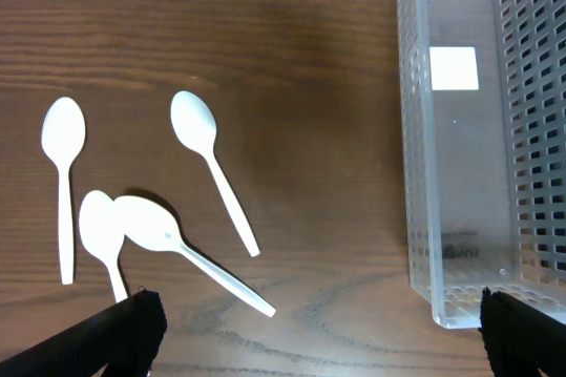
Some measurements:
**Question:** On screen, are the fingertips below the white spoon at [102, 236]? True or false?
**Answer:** true

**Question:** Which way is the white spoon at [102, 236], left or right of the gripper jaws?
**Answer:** left

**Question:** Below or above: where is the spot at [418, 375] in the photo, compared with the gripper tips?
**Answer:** below

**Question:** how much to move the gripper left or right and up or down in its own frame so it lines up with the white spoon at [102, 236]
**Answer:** left 19.0 centimeters, then down 9.7 centimeters

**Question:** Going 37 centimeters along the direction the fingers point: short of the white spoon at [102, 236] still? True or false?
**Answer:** false

